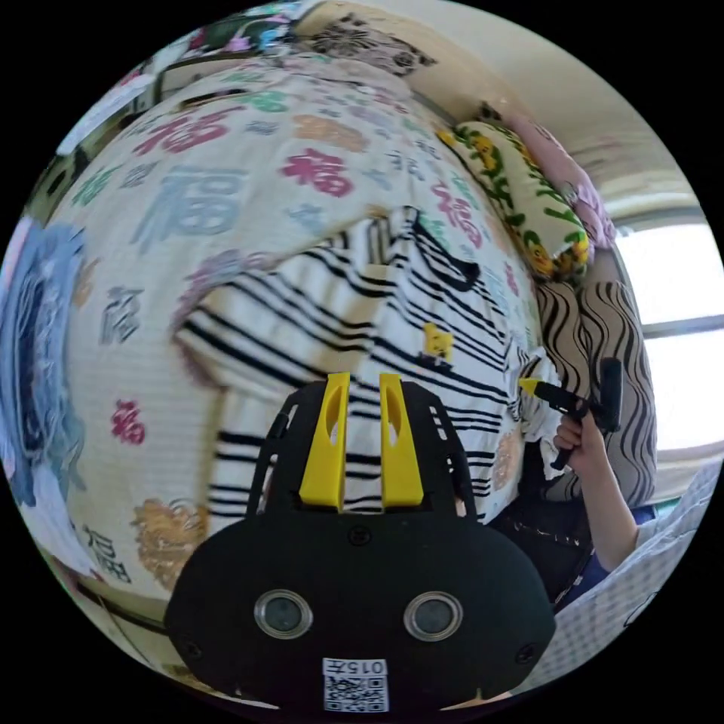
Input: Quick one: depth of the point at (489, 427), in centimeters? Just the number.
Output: 49.0
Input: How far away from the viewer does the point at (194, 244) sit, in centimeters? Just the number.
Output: 20.2
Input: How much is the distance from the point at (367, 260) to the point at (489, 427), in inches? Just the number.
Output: 19.4
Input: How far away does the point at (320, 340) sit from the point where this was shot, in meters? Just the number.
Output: 0.288
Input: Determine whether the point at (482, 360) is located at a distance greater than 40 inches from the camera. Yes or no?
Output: No.
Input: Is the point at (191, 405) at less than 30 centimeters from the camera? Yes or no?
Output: Yes.
